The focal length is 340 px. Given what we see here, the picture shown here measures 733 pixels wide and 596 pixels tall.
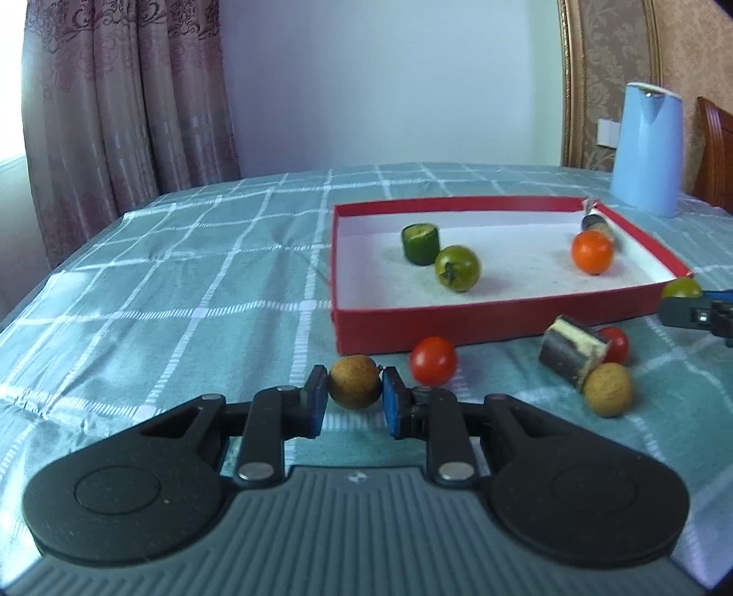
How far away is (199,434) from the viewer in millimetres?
72

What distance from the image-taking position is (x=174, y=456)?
6.0 cm

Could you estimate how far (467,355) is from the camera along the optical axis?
7.69 inches

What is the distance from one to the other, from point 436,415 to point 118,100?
989 mm

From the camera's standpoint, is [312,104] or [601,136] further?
[312,104]

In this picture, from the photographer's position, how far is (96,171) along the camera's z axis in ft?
2.15

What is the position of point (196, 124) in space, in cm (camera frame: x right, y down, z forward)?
(-58.4, -60.4, 103.6)

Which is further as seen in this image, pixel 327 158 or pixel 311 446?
pixel 327 158

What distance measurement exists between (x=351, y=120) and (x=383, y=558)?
4.094 feet

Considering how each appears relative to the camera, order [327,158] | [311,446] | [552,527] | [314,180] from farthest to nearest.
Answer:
[327,158], [314,180], [311,446], [552,527]

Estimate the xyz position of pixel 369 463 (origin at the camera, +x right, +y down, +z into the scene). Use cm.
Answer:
(0.6, 7.7, 13.9)

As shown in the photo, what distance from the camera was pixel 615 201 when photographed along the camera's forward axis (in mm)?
457

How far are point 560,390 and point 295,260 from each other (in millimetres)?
246

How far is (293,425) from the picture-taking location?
99 mm

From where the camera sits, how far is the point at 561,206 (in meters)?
0.35

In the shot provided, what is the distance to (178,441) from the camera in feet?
0.21

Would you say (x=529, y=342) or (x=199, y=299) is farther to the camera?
(x=199, y=299)

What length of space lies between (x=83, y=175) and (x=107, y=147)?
100 mm

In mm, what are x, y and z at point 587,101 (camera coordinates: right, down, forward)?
(730, -602, 775)

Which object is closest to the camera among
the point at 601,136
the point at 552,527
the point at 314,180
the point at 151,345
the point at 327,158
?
the point at 552,527

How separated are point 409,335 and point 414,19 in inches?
45.67

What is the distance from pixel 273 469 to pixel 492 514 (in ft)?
0.14

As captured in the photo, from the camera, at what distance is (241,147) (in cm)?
123.9
